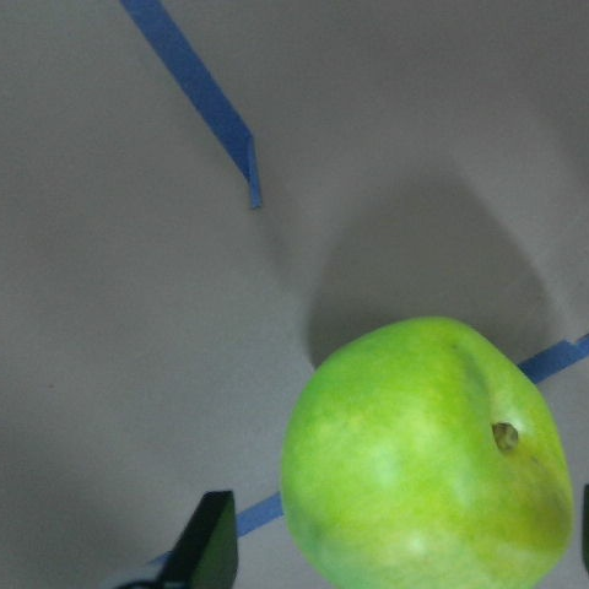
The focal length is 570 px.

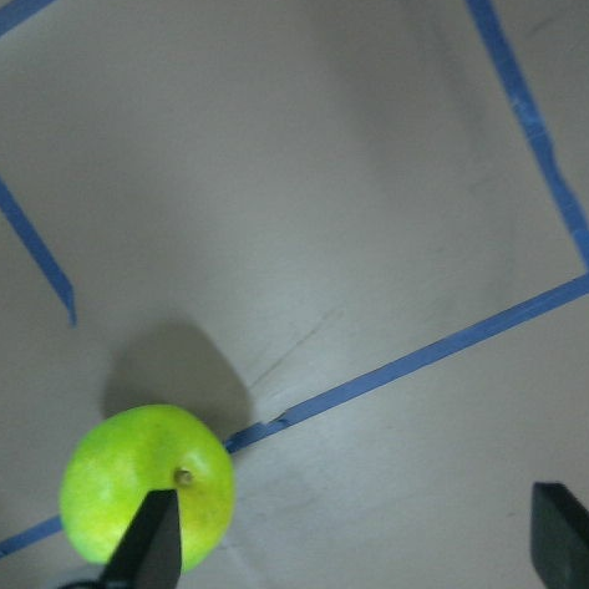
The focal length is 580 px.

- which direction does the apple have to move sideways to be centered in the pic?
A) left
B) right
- B
